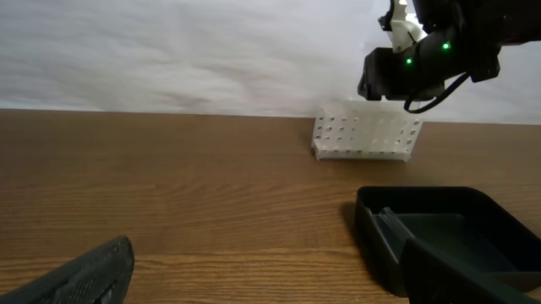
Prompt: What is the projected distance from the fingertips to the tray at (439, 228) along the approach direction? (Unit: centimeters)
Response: 21.4 centimeters more.

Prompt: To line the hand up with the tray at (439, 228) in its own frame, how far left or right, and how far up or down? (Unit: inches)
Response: Move the gripper 8.9 inches to the right and 6.9 inches down.

